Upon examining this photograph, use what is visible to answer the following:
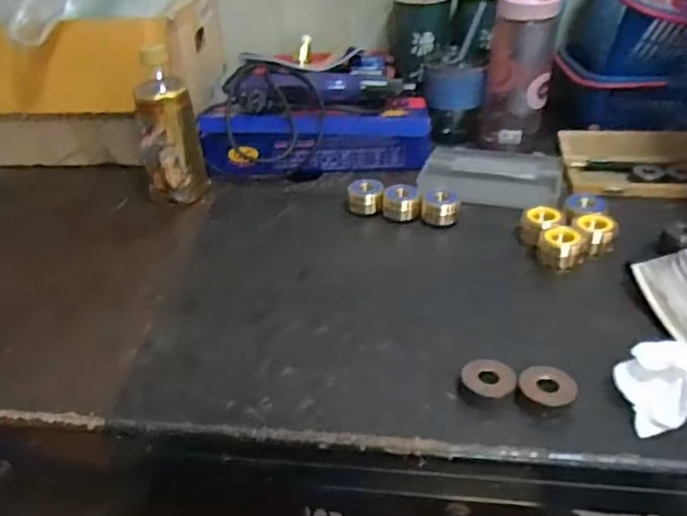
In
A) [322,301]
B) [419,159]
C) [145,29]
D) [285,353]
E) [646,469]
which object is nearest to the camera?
[646,469]

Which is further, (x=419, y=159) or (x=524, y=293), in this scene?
(x=419, y=159)

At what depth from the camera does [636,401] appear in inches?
18.69

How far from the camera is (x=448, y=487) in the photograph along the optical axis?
64.2 cm

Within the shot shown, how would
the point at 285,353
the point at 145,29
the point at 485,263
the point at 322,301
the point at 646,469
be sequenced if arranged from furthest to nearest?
the point at 145,29, the point at 485,263, the point at 322,301, the point at 285,353, the point at 646,469

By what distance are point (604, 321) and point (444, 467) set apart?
0.212 meters

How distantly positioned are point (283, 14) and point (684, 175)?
563 mm

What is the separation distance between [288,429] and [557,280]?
307 millimetres

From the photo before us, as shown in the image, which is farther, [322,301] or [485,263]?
[485,263]

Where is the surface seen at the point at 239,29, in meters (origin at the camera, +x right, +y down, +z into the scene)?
(-0.158, -0.341, 0.950)

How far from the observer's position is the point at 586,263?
63.7 cm

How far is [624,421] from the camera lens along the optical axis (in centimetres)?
47.1

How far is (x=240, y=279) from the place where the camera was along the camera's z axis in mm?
621

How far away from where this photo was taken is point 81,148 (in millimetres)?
831

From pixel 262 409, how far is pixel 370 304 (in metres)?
0.152

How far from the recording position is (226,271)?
63.1 centimetres

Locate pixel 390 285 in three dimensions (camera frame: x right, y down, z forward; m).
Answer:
(0.042, 0.027, 0.609)

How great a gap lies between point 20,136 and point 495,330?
67.0 cm

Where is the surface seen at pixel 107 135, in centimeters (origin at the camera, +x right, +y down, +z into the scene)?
(-31.0, -16.1, 80.6)

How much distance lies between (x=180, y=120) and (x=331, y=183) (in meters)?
0.203

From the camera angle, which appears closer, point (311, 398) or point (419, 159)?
point (311, 398)

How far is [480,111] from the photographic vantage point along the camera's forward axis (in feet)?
2.837

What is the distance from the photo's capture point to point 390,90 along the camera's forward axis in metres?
0.809
